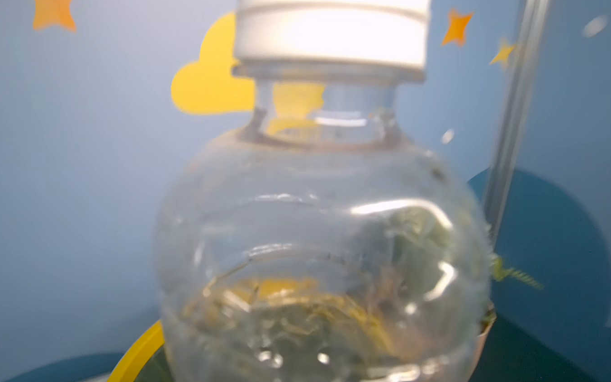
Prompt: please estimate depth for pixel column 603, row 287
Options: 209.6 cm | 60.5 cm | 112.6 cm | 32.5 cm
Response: 60.5 cm

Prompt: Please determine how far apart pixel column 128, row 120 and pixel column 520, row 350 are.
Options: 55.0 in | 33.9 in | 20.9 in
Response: 33.9 in

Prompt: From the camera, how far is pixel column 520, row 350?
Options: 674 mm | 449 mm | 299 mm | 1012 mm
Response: 674 mm

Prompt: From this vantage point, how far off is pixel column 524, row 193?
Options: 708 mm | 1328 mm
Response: 708 mm

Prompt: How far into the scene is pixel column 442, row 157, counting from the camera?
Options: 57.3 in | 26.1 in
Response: 26.1 in

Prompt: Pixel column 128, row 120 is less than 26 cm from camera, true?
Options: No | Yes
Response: No

